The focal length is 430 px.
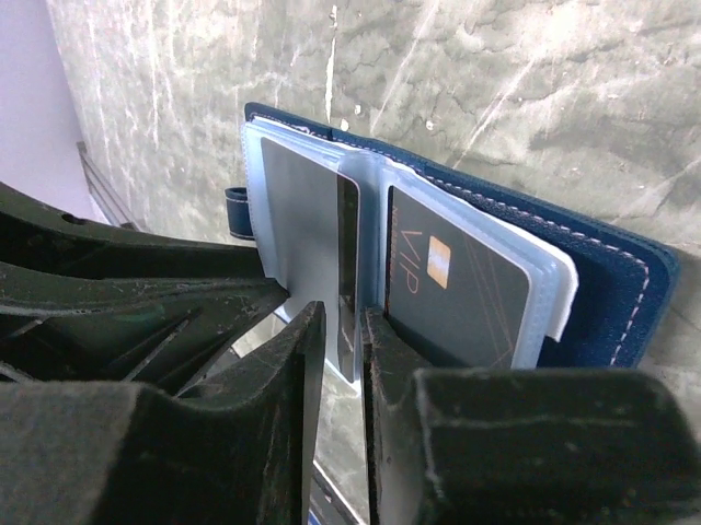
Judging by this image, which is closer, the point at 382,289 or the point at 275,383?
the point at 275,383

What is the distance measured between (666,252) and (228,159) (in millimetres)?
189

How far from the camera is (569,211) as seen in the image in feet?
0.29

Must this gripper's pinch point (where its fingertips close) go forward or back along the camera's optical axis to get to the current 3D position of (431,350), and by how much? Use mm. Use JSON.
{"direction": "back", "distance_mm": 33}

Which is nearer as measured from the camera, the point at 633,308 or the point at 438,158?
the point at 633,308

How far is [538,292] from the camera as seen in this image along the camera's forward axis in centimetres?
7.9

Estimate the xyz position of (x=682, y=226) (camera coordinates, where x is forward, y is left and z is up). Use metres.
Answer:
(0.075, -0.057, 0.006)

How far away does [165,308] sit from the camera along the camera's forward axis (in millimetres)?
157

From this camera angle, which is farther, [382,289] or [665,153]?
[382,289]

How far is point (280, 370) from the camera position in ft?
0.28

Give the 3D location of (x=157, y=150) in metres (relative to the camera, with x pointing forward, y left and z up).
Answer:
(0.305, 0.144, 0.078)

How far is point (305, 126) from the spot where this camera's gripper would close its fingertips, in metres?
0.07

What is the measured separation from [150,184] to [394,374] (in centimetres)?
32.9

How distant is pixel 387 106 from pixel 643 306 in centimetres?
8.0

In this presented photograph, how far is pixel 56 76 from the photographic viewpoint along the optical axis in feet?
1.66

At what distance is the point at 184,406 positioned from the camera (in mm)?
40

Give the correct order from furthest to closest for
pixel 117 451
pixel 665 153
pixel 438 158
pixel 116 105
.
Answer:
pixel 116 105 → pixel 438 158 → pixel 665 153 → pixel 117 451

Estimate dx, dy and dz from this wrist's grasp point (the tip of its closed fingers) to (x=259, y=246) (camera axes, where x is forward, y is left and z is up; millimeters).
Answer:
(31, 39, 22)

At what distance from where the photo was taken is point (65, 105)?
20.84 inches

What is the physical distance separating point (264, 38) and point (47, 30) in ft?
1.58

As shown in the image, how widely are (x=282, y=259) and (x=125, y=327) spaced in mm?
62

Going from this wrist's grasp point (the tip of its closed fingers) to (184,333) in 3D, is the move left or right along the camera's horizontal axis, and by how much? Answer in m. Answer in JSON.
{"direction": "left", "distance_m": 0.065}

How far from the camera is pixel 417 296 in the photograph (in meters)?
0.11

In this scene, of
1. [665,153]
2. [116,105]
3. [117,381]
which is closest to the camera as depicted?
[665,153]

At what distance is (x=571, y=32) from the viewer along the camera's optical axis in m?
0.08

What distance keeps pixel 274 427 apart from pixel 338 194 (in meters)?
0.07

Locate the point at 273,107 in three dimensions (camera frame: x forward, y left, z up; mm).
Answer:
(168, 33, 59)
